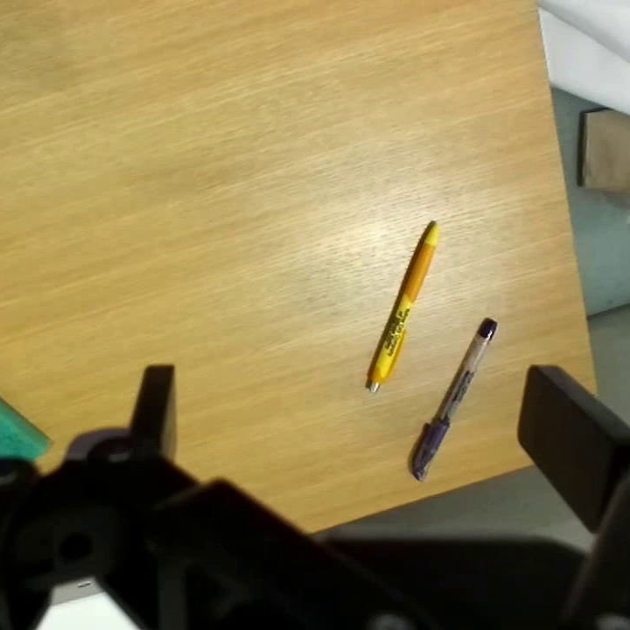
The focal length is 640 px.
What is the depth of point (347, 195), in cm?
46.3
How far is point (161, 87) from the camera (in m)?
0.431
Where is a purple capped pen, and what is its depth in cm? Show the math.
Location: (453, 397)
Edges: (412, 475), (491, 319)
Span in pixels = sqrt((491 - 412)^2 + (475 - 319)^2) = 175 px
Physical span: about 14.2 cm
Depth = focal length * physical span / span in pixels = 640 * 14.2 / 175 = 51.9 cm
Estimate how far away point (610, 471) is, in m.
0.124
